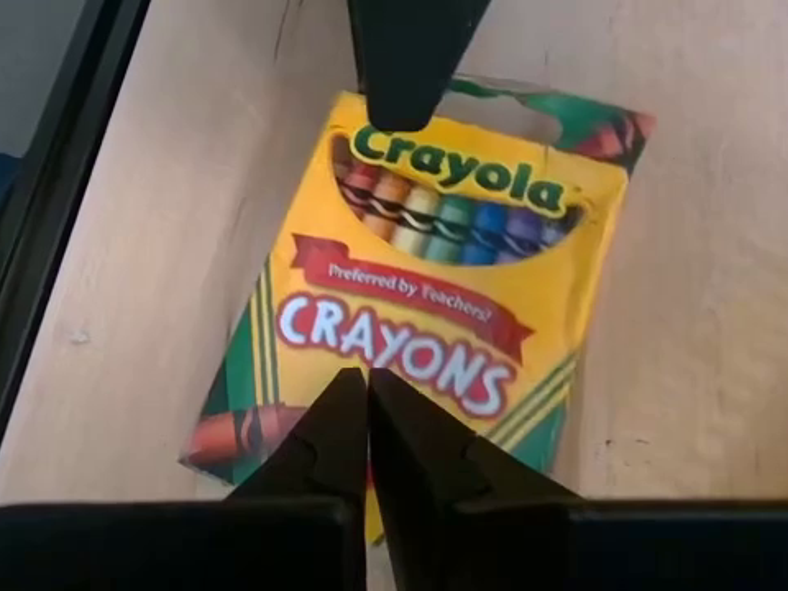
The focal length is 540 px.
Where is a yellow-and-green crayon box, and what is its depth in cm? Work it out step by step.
Position in the image: (429, 279)
Opposite edges: (272, 249), (582, 342)
Size in pixels = sqrt((582 - 272)^2 + (342 - 249)^2) = 324 px
Physical size: about 6.9 cm
Distance from the camera = focal length * physical size / size in pixels = 540 * 6.9 / 324 = 11.5 cm
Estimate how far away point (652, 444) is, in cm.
10.9
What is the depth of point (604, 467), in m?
0.11
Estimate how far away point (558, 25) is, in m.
0.14
